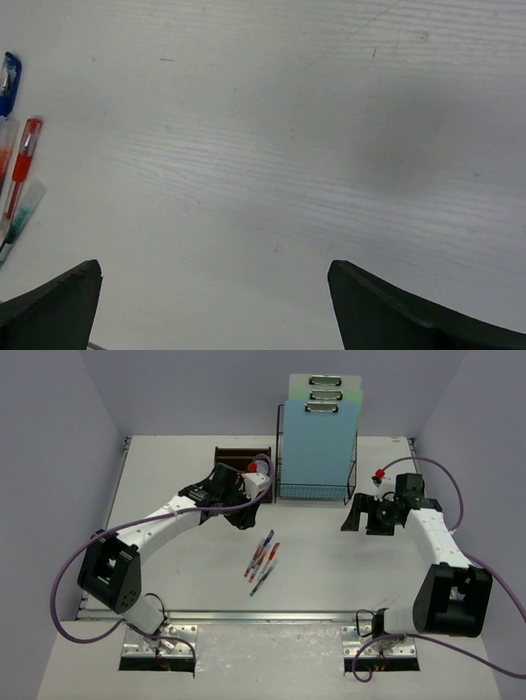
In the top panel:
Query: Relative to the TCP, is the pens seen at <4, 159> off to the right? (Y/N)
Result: N
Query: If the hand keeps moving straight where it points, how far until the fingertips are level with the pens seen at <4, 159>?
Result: Approximately 18.2 cm
